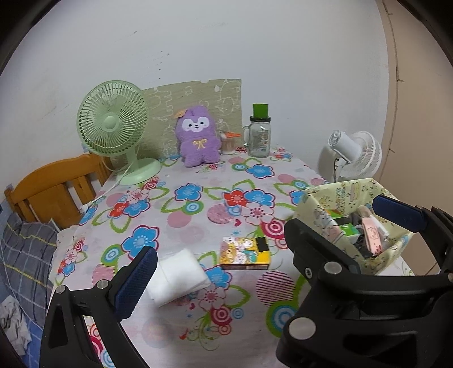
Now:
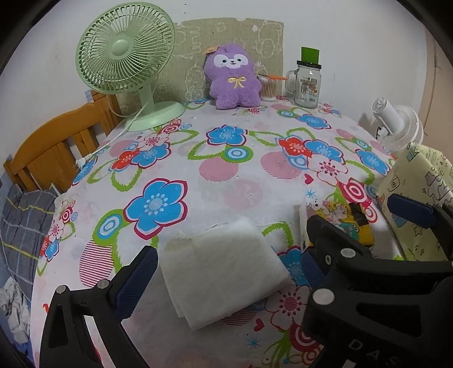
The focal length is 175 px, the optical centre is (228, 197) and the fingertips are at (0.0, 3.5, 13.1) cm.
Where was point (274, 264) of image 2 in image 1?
[200, 274]
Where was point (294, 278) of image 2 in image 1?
[214, 282]
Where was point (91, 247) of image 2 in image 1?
[100, 267]
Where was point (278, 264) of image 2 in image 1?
[203, 275]
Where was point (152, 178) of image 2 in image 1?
[138, 225]
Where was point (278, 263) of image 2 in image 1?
[203, 274]
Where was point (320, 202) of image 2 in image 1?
[233, 238]
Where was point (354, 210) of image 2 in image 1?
[259, 242]
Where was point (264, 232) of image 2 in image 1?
[200, 257]
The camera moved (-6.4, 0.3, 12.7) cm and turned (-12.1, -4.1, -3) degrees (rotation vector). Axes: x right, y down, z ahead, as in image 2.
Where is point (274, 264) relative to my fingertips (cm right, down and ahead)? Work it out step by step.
Match in image 1: (200, 274)
Lens distortion: too large to triangulate
Estimated depth ≈ 12.4 cm
Right of the camera ≈ 3.6 cm
Down from the camera ≈ 5.1 cm
Offset = (right, down, depth) − fingertips = (3.6, 5.1, 12.4) − (0.0, 3.5, 13.1) = (3.6, 1.6, -0.7) cm
Would closing now pinch that exact spot? maybe
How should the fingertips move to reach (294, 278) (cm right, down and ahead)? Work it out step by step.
Match in image 1: (214, 282)
Lens distortion: too large to triangulate
Estimated depth ≈ 13.1 cm
Right of the camera ≈ 5.7 cm
Down from the camera ≈ 7.0 cm
Offset = (right, down, depth) − fingertips = (5.7, 7.0, 13.1) − (0.0, 3.5, 13.1) = (5.7, 3.5, 0.0) cm
Would closing now pinch that exact spot? no
